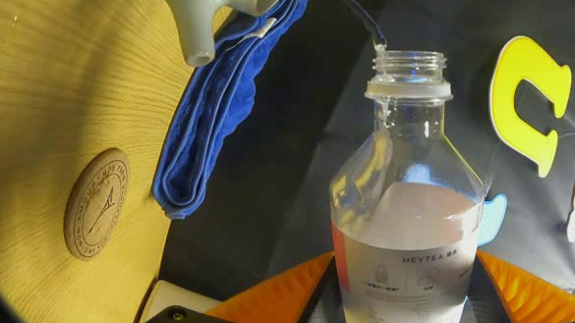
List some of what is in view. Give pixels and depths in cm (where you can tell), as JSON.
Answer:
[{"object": "tilted clear water bottle", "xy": [406, 220]}, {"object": "towel", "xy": [219, 102], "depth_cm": 26.2}, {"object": "coaster", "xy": [96, 203]}]

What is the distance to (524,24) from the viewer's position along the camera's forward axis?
489mm

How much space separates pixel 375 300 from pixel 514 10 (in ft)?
2.36

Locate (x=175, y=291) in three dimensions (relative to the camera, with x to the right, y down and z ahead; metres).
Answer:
(-0.204, 0.238, 0.458)

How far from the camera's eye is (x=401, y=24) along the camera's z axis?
50.0 cm

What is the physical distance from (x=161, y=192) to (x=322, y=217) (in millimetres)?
319

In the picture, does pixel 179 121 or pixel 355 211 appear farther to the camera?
pixel 179 121

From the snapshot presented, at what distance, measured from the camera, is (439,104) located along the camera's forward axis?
0.09 m

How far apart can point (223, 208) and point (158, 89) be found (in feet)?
1.14

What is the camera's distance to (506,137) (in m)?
0.55

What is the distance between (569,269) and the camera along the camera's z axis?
26.08 inches

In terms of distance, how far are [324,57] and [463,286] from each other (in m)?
0.47

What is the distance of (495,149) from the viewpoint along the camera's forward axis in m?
0.55

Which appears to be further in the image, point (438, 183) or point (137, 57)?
point (137, 57)

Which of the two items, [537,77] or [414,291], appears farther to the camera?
[537,77]

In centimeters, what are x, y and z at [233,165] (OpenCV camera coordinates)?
(-8.8, 0.9, 50.5)

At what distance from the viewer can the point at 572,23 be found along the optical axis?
19.14 inches

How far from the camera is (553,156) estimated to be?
0.59 meters
